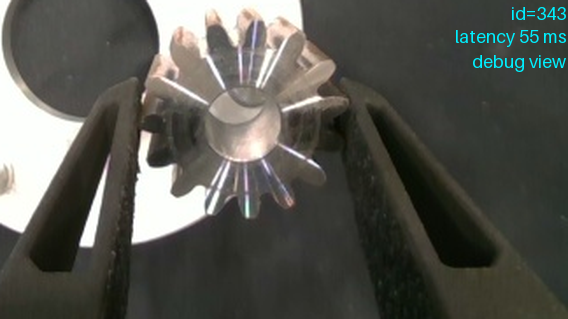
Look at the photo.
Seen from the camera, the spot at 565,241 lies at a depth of 21.1 cm.
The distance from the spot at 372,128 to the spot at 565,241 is 13.4 cm.
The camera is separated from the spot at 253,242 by 20.3 cm.
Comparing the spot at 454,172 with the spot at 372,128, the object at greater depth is the spot at 454,172.
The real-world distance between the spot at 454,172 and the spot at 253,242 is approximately 7.1 cm.
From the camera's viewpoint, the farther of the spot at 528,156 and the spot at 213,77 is the spot at 528,156.
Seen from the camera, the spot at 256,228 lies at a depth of 20.2 cm.
